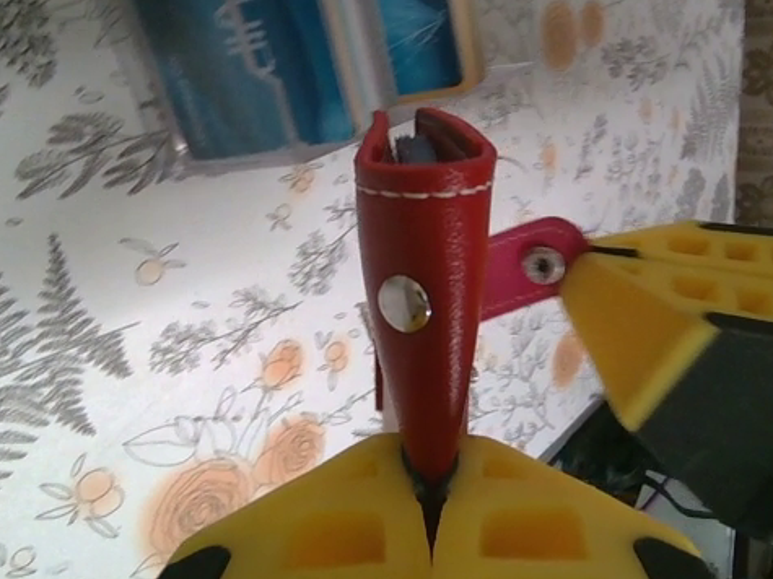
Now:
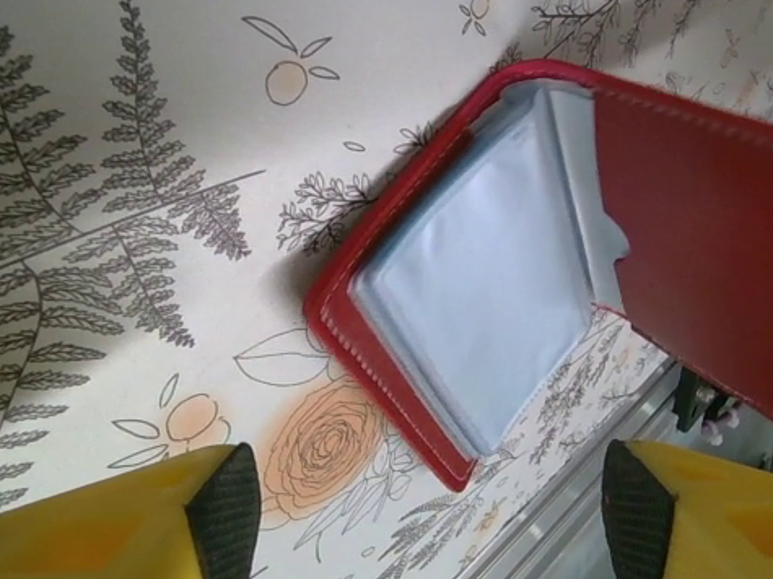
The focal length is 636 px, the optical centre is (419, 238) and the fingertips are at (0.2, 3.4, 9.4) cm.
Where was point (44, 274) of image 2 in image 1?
[1, 389]
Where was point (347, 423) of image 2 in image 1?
[216, 498]
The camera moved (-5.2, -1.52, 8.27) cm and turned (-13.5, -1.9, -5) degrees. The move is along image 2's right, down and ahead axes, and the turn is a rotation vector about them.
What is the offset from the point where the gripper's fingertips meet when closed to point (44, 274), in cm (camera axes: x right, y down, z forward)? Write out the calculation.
Match in image 1: (1, 389)
Lens distortion: small
With the camera's turn undone = (1, 389) rotated by (13.5, 1.9, 5) degrees = (34, 201)
Shift in y = 201 - 274 = -73 px
Pixels from centre = 201 - 238 = -37 px
Depth = (focal length * move down - pixels from centre * move ahead) / shift = (636 * (-1.52) - (-37) * 8.27) / (-73) = (-966.72 - (-305.99)) / (-73) = -660.73 / (-73) = 9.1 cm
Right of the camera = (x - centre x) * depth / focal length = (44 - 419) * 9.1 / 636 = -5.4 cm
Down from the camera = (y - centre y) * depth / focal length = (274 - 238) * 9.1 / 636 = 0.5 cm
Offset = (right, down, depth) - fingertips = (-5.4, 0.5, 9.1) - (0.2, 3.4, 9.4) = (-5.6, -2.9, -0.3) cm
Between the fingers? no
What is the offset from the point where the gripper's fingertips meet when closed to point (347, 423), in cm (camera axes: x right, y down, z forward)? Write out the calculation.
Match in image 1: (216, 498)
Lens distortion: small
With the camera's turn undone = (216, 498) rotated by (13.5, 1.9, 5) degrees = (236, 318)
Shift in x = 236 - 347 = -111 px
Pixels from centre = 236 - 419 = -183 px
Depth = (focal length * move right - pixels from centre * move ahead) / shift = (636 * (-5.2) - (-183) * 8.27) / (-111) = (-3307.2 - (-1513.41)) / (-111) = -1793.79 / (-111) = 16.2 cm
Right of the camera = (x - centre x) * depth / focal length = (347 - 419) * 16.2 / 636 = -1.8 cm
Down from the camera = (y - centre y) * depth / focal length = (423 - 238) * 16.2 / 636 = 4.7 cm
Offset = (right, down, depth) - fingertips = (-1.8, 4.7, 16.2) - (0.2, 3.4, 9.4) = (-2.0, 1.3, 6.8) cm
Between the fingers? no
